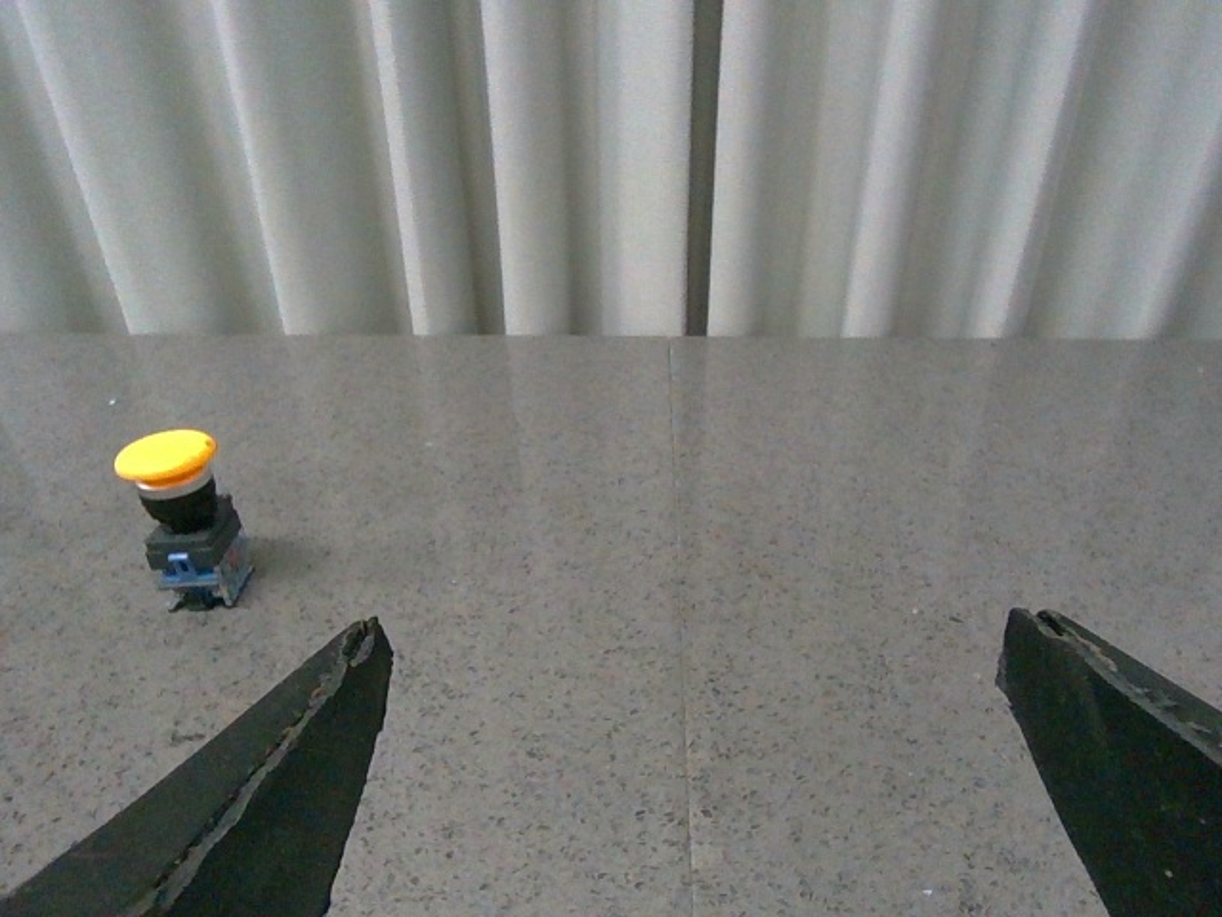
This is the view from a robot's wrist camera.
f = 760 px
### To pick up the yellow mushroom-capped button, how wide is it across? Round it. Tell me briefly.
The true width of the yellow mushroom-capped button is 4 centimetres.

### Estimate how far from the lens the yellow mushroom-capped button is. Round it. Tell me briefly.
The yellow mushroom-capped button has a depth from the camera of 31 centimetres.

